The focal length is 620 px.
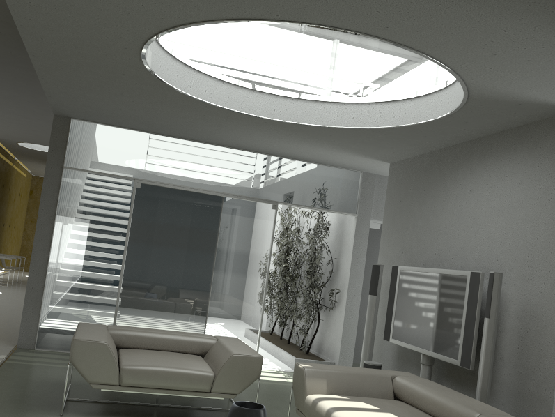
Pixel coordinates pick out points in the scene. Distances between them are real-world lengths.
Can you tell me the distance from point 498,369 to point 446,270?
96 centimetres

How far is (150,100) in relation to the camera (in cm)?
591

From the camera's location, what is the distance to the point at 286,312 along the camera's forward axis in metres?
9.23

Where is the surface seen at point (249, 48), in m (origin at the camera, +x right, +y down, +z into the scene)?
(-0.22, -1.26, 4.93)

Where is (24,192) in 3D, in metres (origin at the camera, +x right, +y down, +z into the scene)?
(-8.21, -0.50, 20.17)

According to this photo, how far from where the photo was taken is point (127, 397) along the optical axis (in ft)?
17.5

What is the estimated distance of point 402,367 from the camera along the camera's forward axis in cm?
632

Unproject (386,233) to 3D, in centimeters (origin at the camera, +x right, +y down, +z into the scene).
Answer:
(127, 30, 721)

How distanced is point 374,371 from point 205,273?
3.21m

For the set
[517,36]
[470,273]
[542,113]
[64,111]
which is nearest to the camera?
[517,36]

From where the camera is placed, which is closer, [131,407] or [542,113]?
[542,113]

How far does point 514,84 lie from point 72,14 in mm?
2896

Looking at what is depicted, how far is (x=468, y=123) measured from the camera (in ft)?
17.1

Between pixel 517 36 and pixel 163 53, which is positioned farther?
pixel 163 53

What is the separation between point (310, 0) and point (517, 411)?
330 cm

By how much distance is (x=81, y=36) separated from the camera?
4361mm

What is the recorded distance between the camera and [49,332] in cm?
709

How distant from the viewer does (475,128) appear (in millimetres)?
5338

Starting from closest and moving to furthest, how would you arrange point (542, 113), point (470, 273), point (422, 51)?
point (422, 51)
point (542, 113)
point (470, 273)

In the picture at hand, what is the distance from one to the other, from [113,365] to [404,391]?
2.19 m

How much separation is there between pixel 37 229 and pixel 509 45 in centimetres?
556

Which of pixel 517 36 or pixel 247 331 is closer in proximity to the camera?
pixel 517 36

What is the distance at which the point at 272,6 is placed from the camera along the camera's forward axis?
11.2ft
